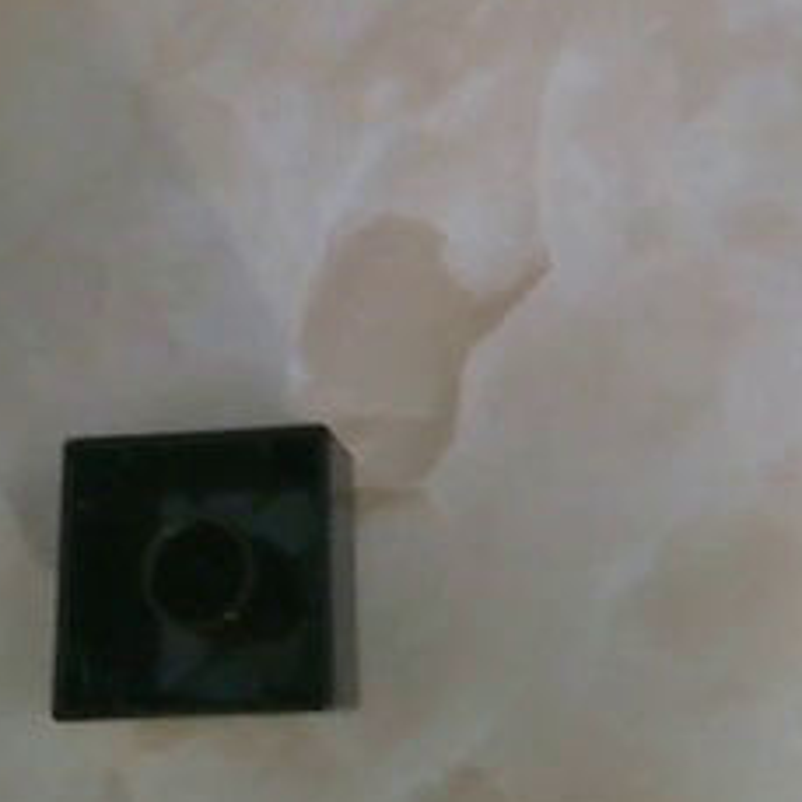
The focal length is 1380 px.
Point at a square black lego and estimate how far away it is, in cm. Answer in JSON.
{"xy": [204, 541], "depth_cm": 15.7}
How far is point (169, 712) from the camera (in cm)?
14.8
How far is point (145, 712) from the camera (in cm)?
14.8
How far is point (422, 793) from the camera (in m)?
0.166
